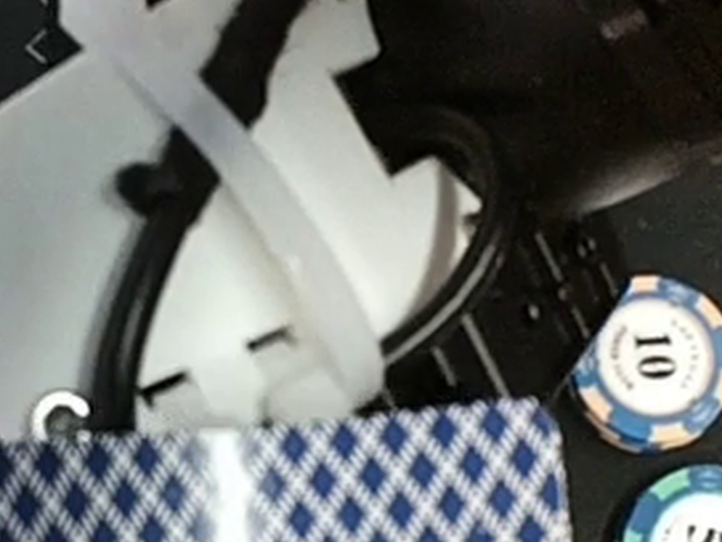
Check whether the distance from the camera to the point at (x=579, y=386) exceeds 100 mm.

Yes.

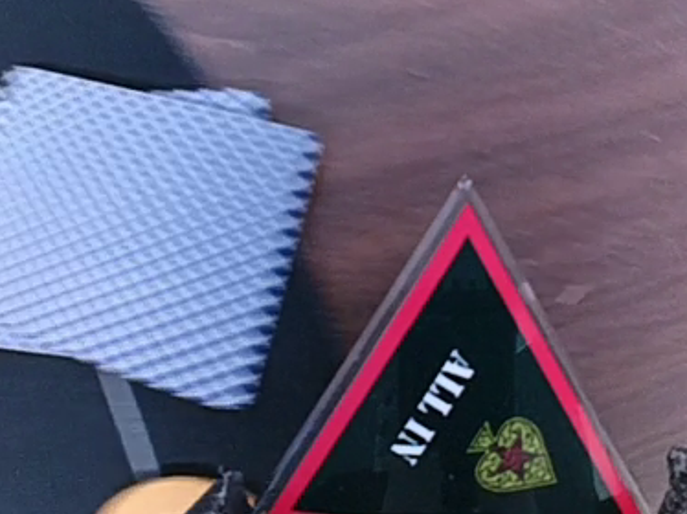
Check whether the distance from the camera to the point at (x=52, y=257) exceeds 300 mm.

No.

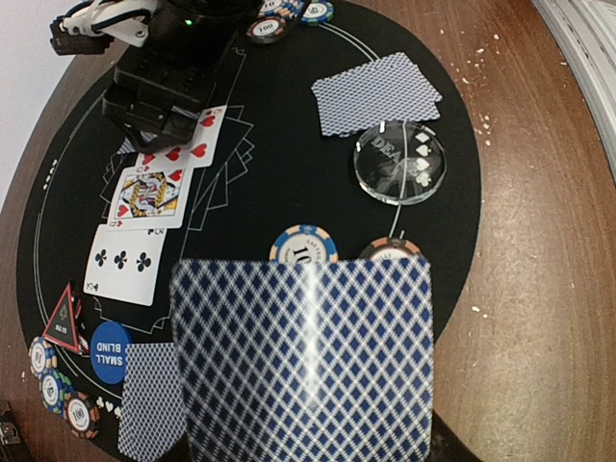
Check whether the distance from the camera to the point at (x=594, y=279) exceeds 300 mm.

No.

